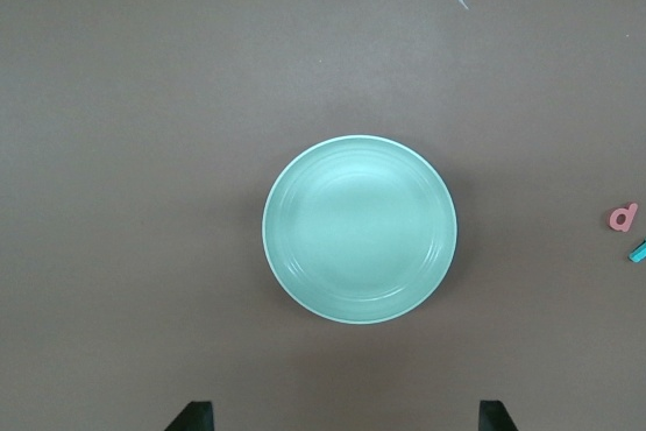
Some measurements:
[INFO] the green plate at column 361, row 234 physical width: 0.195 m.
